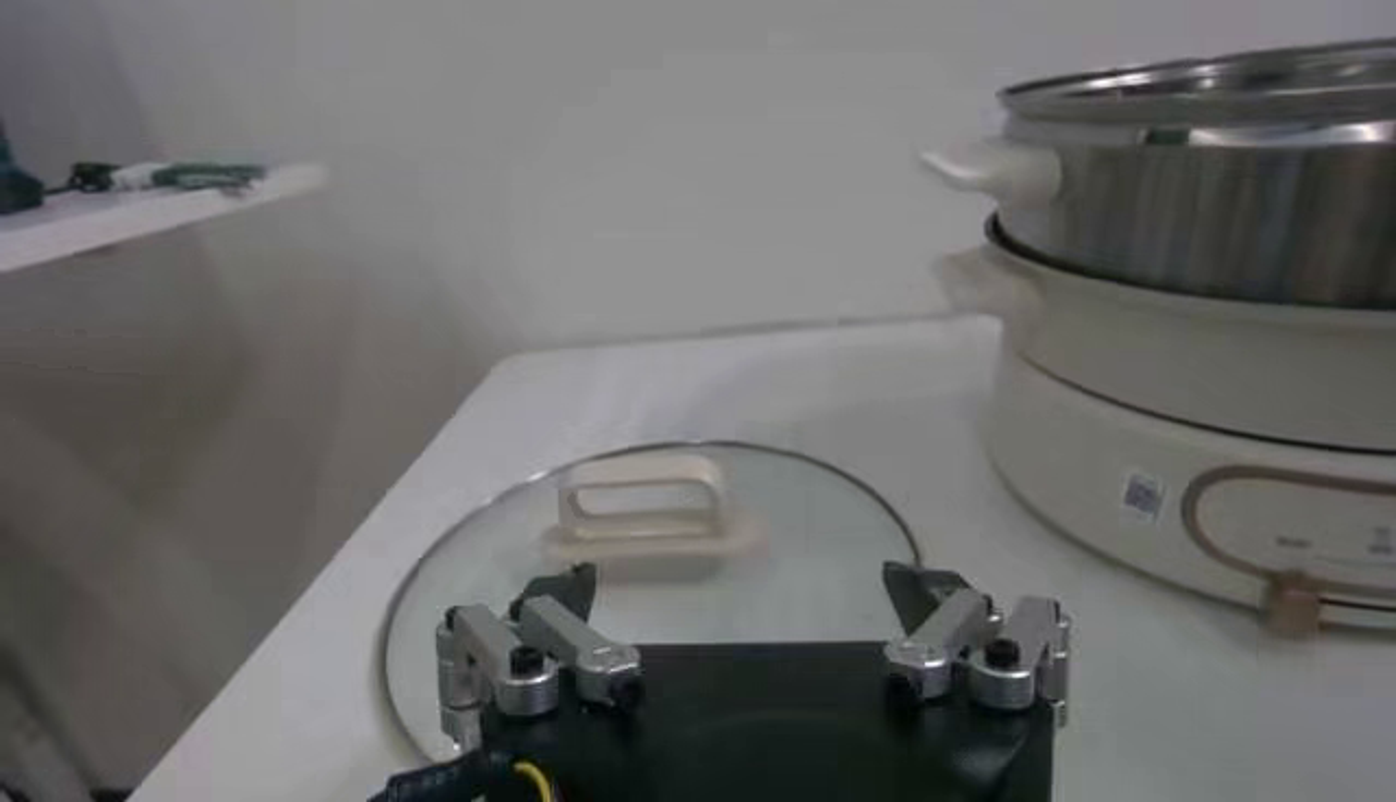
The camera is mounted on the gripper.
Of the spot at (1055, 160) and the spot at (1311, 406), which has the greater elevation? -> spot at (1055, 160)
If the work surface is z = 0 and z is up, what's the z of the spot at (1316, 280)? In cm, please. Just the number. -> 15.7
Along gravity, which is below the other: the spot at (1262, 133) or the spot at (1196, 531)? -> spot at (1196, 531)
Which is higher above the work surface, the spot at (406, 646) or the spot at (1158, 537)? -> spot at (1158, 537)
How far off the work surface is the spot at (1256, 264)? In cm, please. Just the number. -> 16.1
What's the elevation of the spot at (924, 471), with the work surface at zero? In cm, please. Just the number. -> 0.0
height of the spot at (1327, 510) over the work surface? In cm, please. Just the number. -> 6.7
